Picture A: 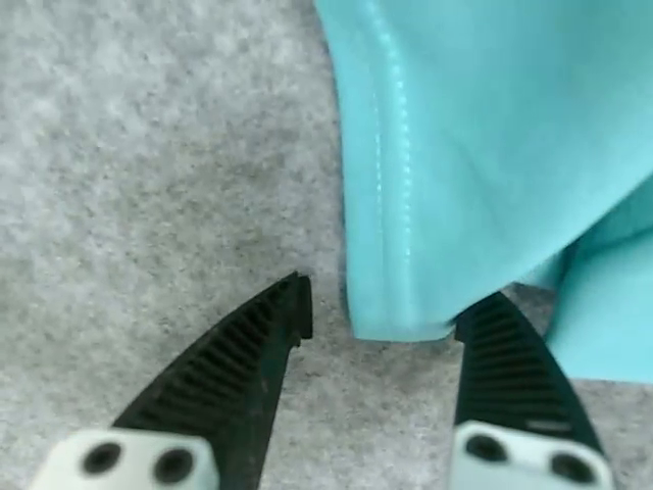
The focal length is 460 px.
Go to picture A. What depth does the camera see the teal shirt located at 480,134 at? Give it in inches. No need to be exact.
4 inches
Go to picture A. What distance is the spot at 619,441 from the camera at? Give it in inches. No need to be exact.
6 inches
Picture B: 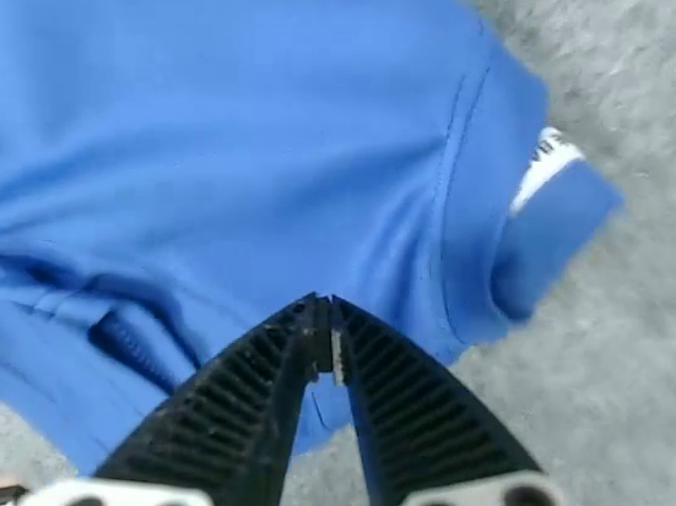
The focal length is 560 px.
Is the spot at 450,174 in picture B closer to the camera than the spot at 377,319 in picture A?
no
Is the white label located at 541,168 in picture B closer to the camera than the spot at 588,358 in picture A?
no
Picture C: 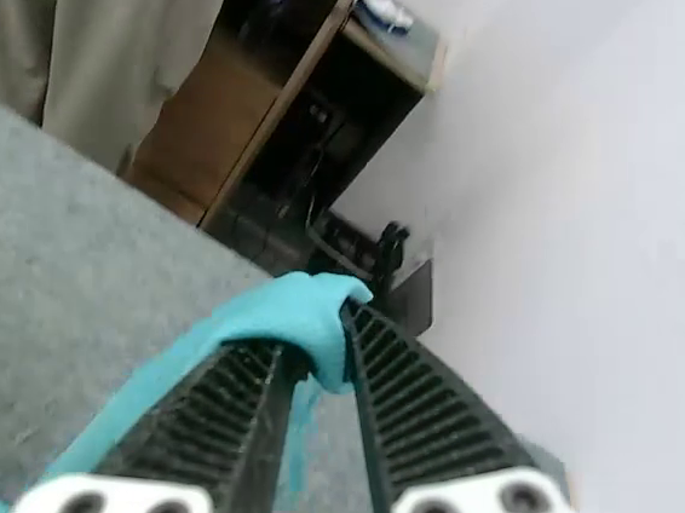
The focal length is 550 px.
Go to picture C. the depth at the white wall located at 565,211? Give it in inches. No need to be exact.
39 inches
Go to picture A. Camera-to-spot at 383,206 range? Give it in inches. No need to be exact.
4 inches
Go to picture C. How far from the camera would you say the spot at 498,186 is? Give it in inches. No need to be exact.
49 inches
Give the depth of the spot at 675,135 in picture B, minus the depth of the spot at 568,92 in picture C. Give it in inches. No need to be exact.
-40 inches
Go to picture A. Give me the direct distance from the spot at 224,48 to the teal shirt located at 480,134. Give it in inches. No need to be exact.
2 inches
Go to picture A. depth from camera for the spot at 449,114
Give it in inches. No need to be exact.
4 inches
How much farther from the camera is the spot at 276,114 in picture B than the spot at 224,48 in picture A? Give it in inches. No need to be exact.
3 inches
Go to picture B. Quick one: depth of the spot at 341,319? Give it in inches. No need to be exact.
5 inches
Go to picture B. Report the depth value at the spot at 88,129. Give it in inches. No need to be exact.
6 inches
